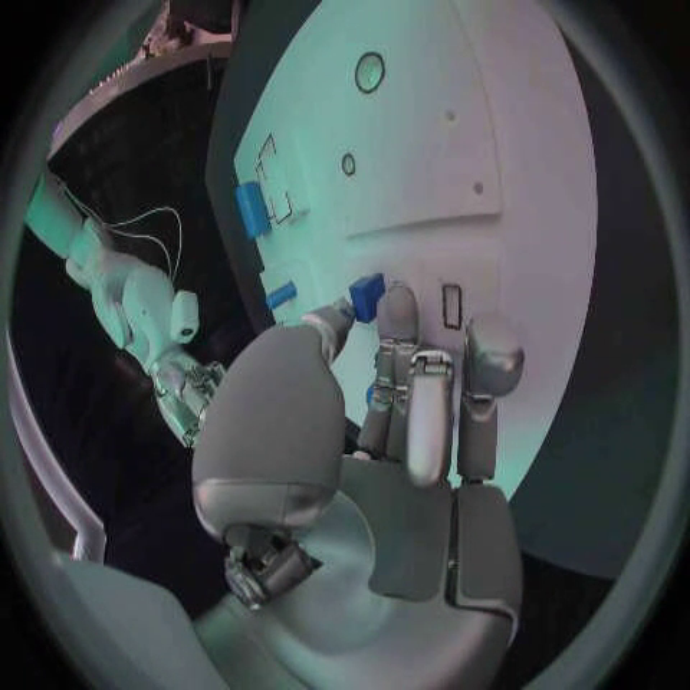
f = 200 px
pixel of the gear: Not found
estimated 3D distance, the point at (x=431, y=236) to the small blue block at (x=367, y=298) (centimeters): 4.9
